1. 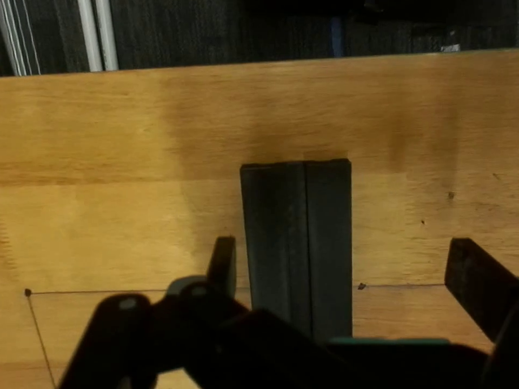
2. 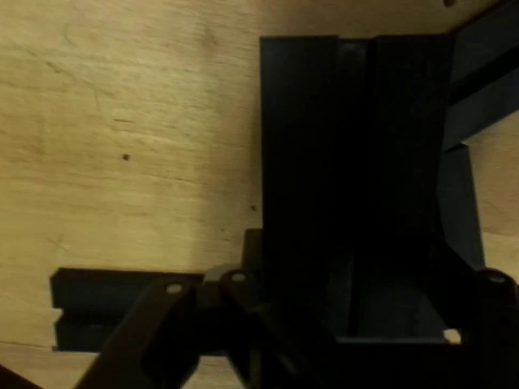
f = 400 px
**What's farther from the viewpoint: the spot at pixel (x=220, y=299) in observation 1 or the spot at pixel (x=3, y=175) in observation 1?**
The spot at pixel (x=3, y=175) in observation 1.

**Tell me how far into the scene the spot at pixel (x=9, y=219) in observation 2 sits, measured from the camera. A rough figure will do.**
279 mm.

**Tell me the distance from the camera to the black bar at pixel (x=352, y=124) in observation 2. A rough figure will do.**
147 mm.

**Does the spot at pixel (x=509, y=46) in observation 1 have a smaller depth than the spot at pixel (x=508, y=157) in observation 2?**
No.

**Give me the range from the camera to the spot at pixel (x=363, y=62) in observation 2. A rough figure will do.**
140 mm.

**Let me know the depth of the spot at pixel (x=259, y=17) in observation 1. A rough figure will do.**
1013 mm.

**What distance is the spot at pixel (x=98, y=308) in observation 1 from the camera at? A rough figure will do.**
105 mm.

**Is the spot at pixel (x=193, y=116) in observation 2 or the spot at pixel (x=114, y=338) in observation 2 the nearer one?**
The spot at pixel (x=114, y=338) in observation 2.

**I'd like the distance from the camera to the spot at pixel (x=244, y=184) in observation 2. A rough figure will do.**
274 mm.

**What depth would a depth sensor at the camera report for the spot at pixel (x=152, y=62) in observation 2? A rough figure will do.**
247 mm.

